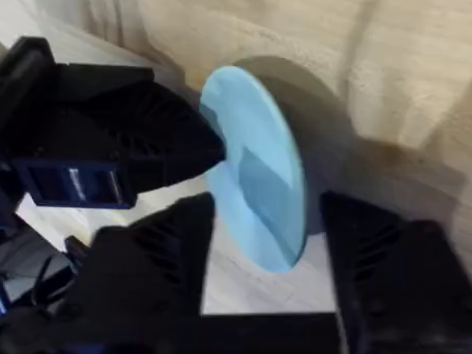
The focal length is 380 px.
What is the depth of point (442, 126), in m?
0.162
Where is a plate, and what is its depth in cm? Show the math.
Location: (258, 169)
Edge pixels: (219, 69), (288, 268)
Apparent size = √((288 - 219)² + (268 - 69)²) = 211 px
Physical size ≈ 11.3 cm
Distance from the camera = focal length · physical size / apparent size = 380 · 11.3 / 211 = 20.4 cm
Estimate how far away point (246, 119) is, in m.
0.204
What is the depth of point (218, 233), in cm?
29.4
